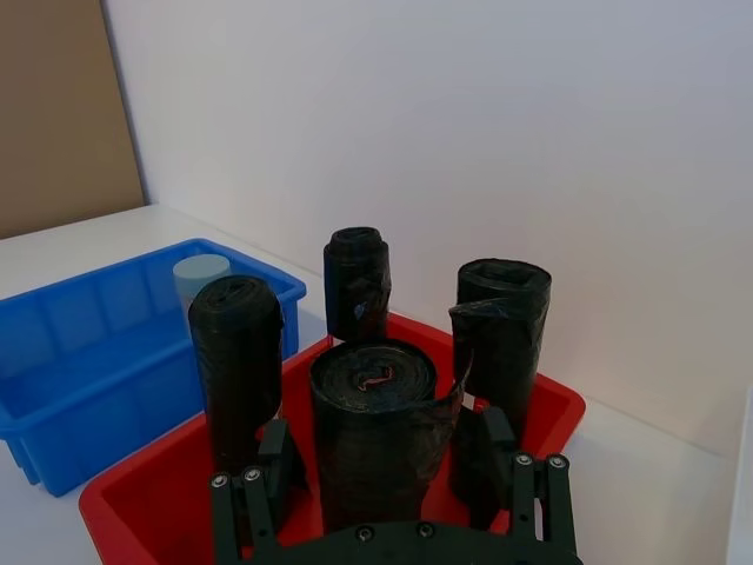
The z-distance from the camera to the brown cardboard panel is 28 inches.
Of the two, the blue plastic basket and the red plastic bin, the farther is the blue plastic basket.
